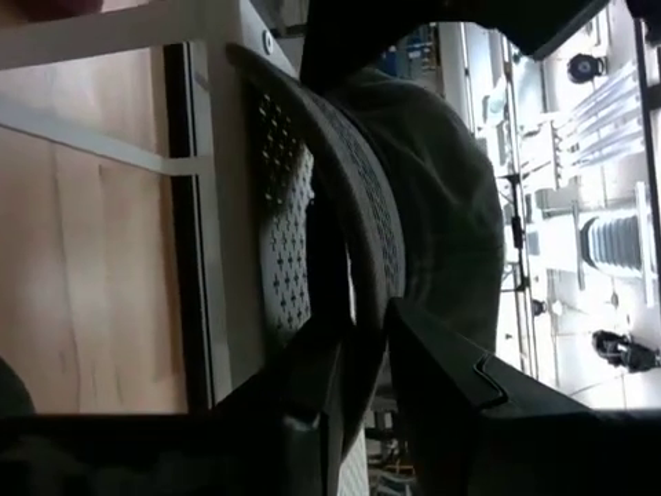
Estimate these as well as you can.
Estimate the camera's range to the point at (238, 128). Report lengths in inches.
5.8 inches
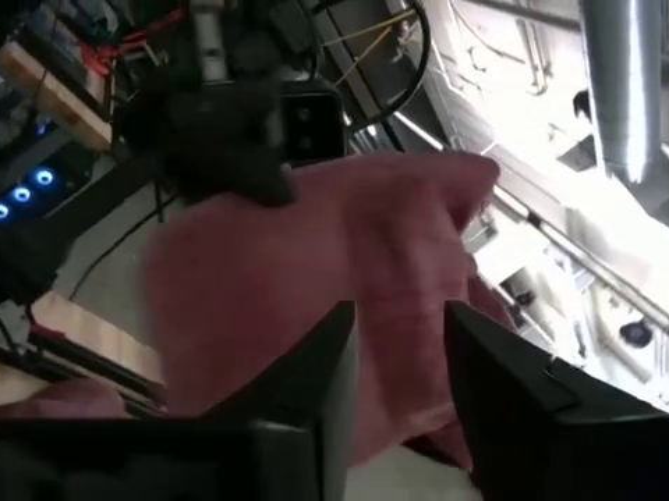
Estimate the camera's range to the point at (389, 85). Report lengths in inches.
188.2 inches
